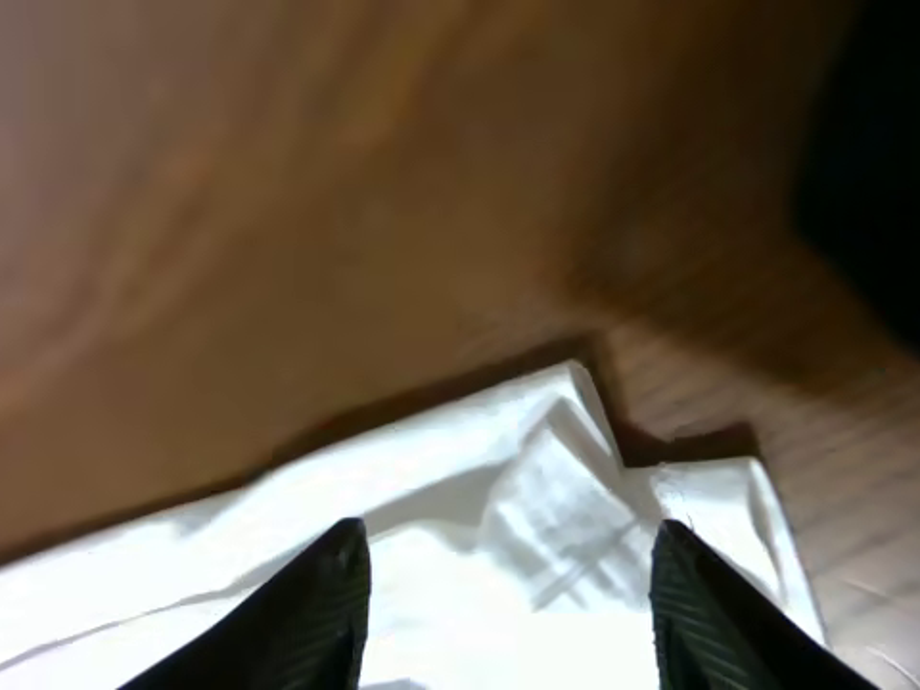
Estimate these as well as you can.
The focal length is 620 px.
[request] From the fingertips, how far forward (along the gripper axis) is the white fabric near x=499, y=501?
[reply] 5.1 centimetres.
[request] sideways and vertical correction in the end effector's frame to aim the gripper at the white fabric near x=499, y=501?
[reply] Left by 0.3 centimetres; down by 2.8 centimetres.
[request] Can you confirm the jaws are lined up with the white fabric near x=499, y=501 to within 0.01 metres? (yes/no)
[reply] no
